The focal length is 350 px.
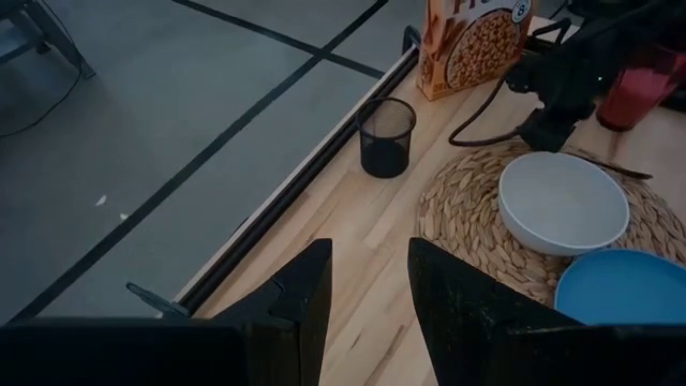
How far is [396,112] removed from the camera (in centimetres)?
55.9

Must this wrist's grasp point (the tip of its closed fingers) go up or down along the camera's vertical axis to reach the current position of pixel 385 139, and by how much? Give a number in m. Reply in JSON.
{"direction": "up", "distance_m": 0.102}

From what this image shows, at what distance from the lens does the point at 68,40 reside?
2160mm

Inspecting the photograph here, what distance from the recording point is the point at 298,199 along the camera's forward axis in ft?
1.864

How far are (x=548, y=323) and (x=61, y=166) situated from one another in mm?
2398

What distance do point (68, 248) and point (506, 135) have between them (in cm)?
187.2

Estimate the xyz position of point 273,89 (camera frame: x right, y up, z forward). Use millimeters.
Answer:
(-432, 645, 2096)

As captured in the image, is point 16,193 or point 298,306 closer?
point 298,306

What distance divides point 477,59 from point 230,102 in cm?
172.6

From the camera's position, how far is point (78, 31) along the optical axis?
8.598 ft

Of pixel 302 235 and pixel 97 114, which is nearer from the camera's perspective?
pixel 302 235

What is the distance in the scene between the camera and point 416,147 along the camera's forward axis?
0.614 m

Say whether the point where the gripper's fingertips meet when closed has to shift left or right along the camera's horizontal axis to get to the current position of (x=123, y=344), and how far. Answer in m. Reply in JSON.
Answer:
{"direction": "left", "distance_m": 0.032}

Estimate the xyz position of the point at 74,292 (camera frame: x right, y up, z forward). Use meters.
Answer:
(-1.147, -0.406, 1.454)

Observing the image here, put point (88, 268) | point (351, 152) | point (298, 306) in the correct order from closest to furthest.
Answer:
point (298, 306) → point (351, 152) → point (88, 268)

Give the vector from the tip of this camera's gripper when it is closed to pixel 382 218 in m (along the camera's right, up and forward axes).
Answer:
(0.047, -0.015, 0.429)

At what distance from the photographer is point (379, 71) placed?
2.120 m

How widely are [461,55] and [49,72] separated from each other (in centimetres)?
288.8

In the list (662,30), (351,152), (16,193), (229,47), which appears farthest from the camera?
(229,47)

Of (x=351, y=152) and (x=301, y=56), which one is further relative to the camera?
(x=301, y=56)

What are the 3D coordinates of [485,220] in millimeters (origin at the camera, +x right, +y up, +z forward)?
(208, -36, 514)

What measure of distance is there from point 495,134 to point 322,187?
324 millimetres

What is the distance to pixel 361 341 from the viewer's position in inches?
17.38

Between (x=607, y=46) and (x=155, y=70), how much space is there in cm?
257.4

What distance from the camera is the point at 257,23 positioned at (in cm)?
253.2

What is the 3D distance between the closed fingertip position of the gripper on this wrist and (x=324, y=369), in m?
0.373

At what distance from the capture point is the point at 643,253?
0.429 meters
